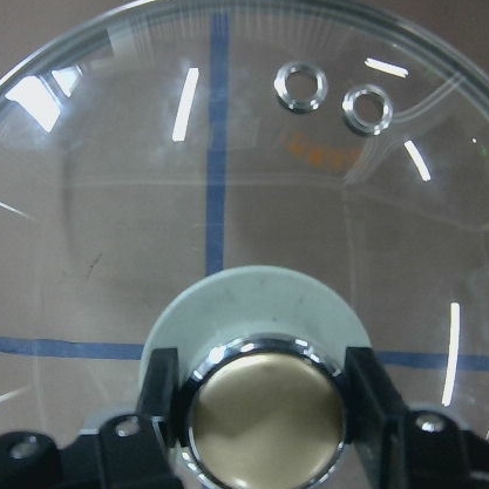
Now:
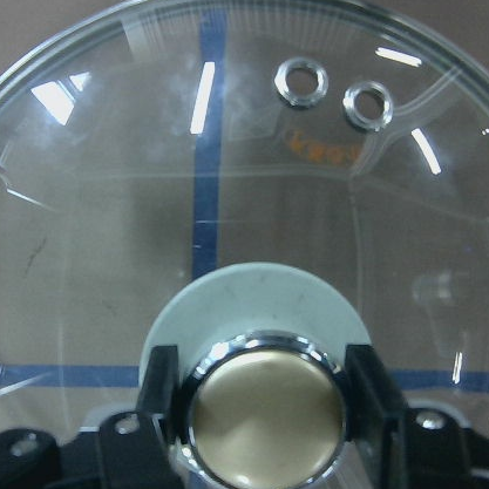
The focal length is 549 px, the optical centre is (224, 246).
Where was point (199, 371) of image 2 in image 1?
moved
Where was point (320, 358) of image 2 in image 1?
moved
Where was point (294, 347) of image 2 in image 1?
moved
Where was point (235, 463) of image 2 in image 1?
moved
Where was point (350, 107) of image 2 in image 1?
moved
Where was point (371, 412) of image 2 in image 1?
on the gripper
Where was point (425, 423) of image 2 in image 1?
on the gripper
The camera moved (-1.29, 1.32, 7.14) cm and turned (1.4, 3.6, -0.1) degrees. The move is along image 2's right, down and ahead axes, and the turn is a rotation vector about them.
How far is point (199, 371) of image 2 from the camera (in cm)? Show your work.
Match in image 1: it moved, so can't triangulate
Estimated depth ≈ 12.6 cm
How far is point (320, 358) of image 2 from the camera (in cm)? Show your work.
Match in image 1: it moved, so can't triangulate
Estimated depth ≈ 12.6 cm
